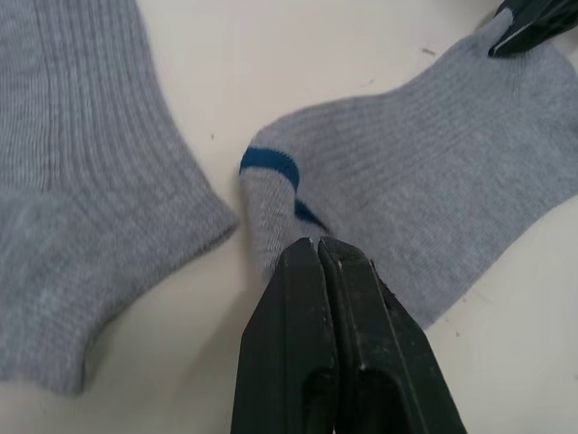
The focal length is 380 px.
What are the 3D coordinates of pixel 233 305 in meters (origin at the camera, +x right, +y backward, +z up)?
(-0.015, -0.104, -0.024)

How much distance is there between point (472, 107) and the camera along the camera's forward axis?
163 millimetres

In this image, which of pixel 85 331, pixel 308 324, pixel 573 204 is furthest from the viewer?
pixel 573 204

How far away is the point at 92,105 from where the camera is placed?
0.115 m

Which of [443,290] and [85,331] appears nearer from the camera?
[85,331]

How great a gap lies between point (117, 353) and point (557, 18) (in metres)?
0.228

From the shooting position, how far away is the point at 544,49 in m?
0.201

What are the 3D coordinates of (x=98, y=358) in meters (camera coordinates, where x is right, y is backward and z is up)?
(-0.047, -0.092, -0.035)

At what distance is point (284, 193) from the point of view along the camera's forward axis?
0.349 ft

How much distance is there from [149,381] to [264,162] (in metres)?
0.064

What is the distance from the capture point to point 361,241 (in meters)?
0.114

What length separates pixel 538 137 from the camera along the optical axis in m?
0.164

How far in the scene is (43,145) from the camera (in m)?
0.104

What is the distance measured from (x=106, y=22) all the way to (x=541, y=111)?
0.188 m

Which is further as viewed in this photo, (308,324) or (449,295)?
(449,295)

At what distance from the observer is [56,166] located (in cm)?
10.2

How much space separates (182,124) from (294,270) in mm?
78

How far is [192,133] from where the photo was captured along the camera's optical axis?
12.6 cm

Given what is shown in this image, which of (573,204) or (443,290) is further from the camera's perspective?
(573,204)

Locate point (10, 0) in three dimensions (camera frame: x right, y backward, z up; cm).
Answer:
(-9.3, -12.3, 7.2)

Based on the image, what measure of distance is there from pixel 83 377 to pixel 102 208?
0.042m

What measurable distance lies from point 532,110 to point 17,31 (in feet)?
0.680

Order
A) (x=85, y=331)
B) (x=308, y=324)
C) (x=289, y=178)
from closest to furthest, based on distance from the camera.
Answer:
(x=308, y=324) < (x=85, y=331) < (x=289, y=178)
